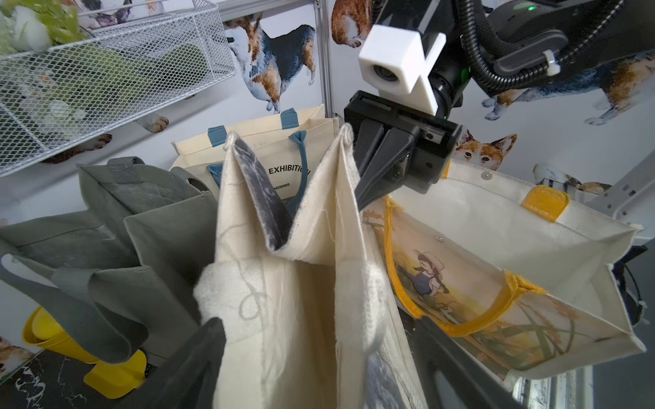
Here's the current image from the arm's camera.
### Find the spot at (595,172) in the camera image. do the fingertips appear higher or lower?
lower

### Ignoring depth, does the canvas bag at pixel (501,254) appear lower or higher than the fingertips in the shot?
higher

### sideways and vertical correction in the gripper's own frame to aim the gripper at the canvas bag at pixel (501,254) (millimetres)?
right 290 millimetres / down 150 millimetres

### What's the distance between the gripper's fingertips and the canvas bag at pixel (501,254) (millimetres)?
~397 millimetres

